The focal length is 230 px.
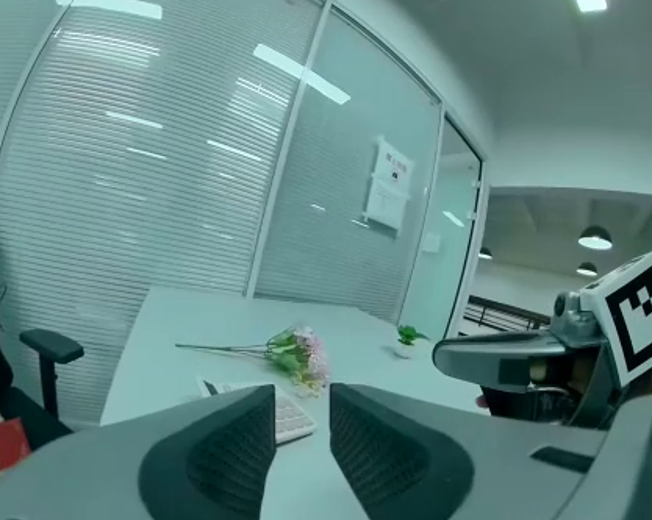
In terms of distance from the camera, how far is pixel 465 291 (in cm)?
222.8

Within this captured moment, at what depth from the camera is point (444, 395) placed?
0.48m

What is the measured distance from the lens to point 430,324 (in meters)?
2.04

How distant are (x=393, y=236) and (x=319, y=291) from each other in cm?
61.7

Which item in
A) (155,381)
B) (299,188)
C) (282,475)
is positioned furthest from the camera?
(299,188)

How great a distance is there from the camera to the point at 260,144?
0.94 m

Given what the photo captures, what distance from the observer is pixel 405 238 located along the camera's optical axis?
1.56 meters

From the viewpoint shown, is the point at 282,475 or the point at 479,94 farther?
the point at 479,94

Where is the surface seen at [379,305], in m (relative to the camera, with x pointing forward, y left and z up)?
(1.500, -0.345, -0.290)

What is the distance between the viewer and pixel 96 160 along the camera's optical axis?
578 mm

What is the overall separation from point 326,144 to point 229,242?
2.232ft

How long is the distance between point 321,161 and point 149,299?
0.95 metres

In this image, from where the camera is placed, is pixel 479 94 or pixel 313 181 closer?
pixel 313 181

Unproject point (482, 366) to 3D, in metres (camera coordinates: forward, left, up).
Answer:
(0.157, -0.122, -0.080)

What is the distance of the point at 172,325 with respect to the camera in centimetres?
47.9

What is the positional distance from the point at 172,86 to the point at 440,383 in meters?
1.33

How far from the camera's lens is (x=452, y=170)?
78.10 inches

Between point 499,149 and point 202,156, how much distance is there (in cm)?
303.4

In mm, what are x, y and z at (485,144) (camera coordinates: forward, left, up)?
(2178, -1703, 1233)

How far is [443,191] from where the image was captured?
6.235ft

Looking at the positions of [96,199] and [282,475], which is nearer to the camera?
[282,475]

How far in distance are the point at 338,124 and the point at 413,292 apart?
1277mm

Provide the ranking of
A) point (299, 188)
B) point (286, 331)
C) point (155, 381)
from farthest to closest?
point (299, 188), point (286, 331), point (155, 381)
